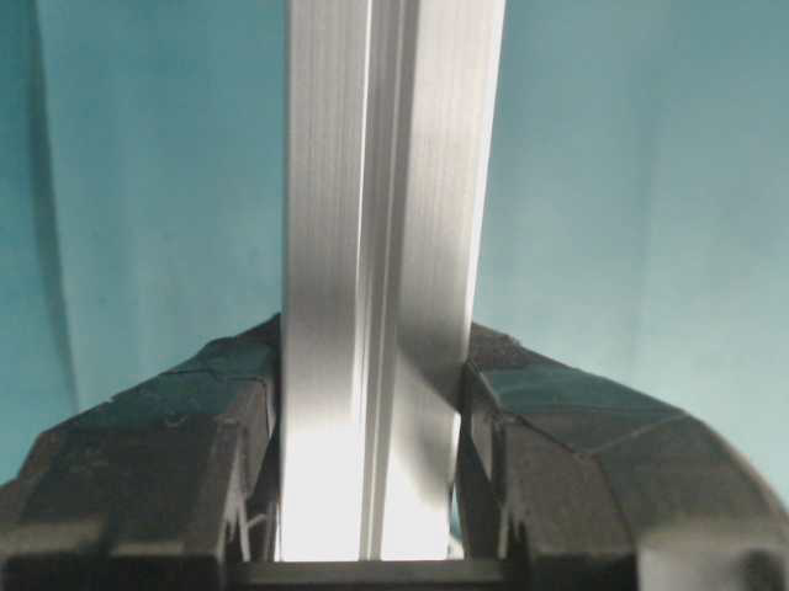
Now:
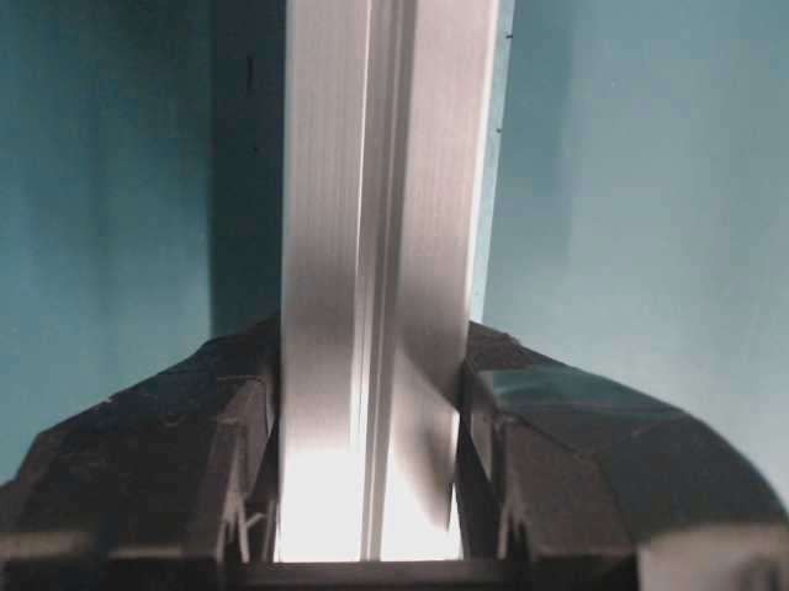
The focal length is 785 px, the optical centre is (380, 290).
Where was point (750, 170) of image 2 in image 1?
[529, 89]
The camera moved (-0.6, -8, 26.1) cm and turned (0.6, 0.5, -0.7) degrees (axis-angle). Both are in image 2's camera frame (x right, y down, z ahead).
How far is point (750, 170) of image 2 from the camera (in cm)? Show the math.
In image 1: (529, 89)
Lens distortion: small
Corrected for the turn = (529, 89) rotated by (-0.6, -0.5, 0.7) degrees = (524, 100)
Parallax in x = 524 - 750 = -226 px
Pixels from centre = 524 - 380 = 144 px
Depth = (focal length * move right - pixels from centre * move ahead) / parallax = (785 * (-0.6) - 144 * 26.1) / (-226) = (-471 - 3758.4) / (-226) = -4229.4 / (-226) = 18.7 cm
